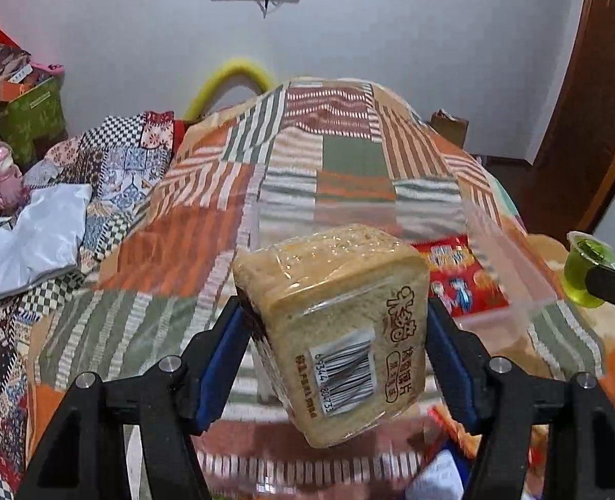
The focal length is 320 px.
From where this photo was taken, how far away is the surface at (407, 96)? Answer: 152.9 cm.
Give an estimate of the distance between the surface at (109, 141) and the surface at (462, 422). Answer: 101.6 cm.
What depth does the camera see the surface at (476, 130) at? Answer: 173.2 cm.
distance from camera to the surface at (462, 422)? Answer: 6.7 cm.
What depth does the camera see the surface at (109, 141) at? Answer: 76.9 cm.
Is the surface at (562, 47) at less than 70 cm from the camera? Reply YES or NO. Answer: NO.
